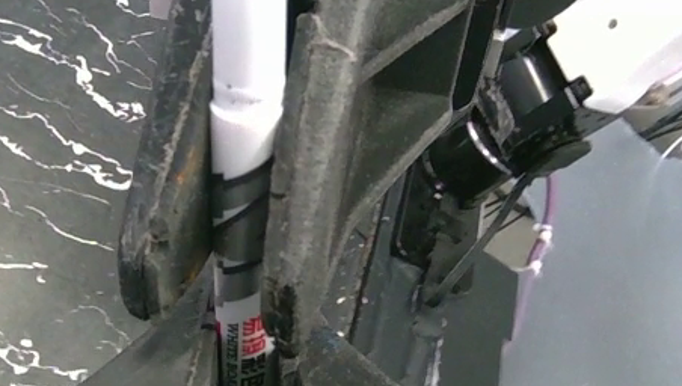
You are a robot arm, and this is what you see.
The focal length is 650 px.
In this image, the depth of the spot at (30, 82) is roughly 38.1 cm.
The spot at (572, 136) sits 43.9 cm from the camera.
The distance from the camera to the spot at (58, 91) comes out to 38.9 cm.
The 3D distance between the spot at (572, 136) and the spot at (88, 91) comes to 31.2 cm.
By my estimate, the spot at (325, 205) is 8.0 cm from the camera.
